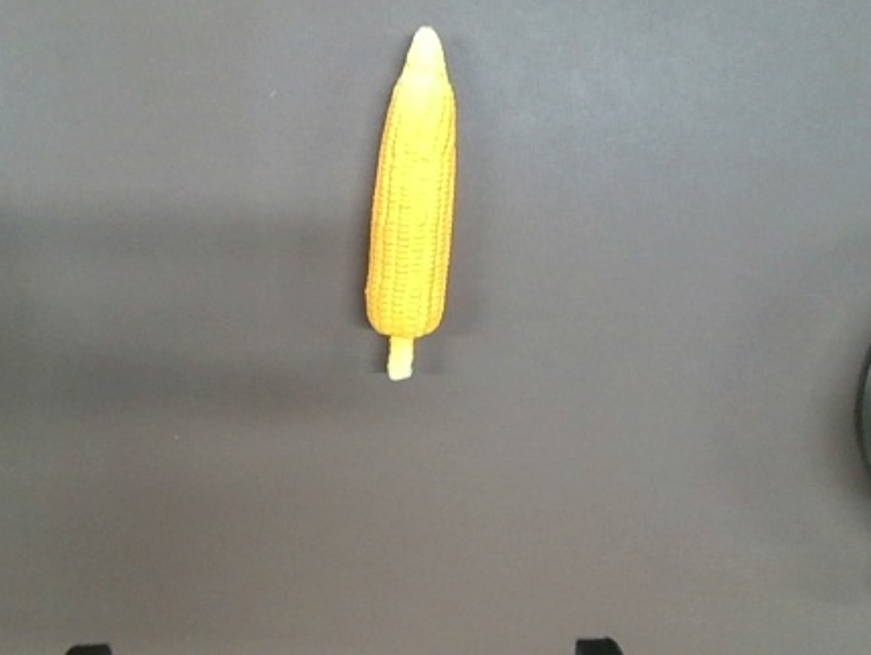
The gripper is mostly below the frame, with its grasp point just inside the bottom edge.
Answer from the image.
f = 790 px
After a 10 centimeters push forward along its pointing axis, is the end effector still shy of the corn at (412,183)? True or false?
True
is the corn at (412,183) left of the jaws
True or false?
False
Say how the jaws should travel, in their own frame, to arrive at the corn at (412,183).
Right 2.1 centimeters; up 13.1 centimeters; forward 30.6 centimeters
